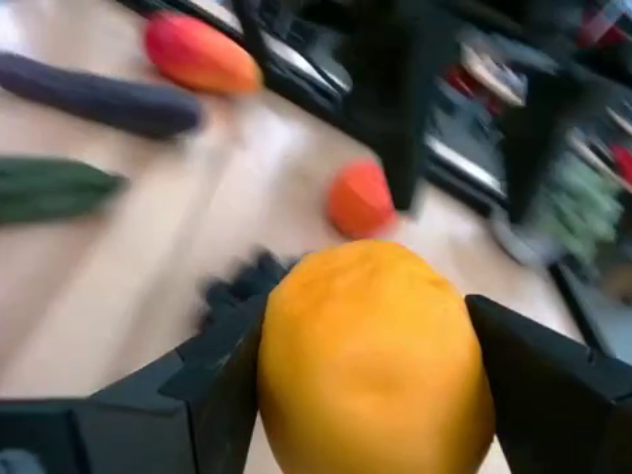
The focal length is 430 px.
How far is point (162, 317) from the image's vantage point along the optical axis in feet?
0.814

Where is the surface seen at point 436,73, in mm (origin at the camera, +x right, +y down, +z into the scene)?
(46, -63, 162)

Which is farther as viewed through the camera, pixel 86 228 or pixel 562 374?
pixel 86 228

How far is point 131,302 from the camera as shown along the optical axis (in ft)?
0.804

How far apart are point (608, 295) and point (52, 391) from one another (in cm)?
373.2

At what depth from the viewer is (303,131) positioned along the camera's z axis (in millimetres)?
506

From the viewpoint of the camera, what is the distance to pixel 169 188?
32.4 cm

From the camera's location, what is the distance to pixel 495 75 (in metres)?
2.324

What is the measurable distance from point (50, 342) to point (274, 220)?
19.4 centimetres

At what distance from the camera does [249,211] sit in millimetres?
355

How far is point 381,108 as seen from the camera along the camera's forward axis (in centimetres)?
18.3

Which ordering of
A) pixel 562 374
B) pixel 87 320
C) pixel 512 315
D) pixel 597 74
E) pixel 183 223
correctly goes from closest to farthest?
pixel 562 374 < pixel 512 315 < pixel 597 74 < pixel 87 320 < pixel 183 223

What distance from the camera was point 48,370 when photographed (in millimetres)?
200

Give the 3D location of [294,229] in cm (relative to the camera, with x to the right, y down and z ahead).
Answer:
(-1.9, -0.6, 37.0)

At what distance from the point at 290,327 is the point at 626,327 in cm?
356.4

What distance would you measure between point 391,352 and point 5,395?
19.1 centimetres

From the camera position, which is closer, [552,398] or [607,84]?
[552,398]
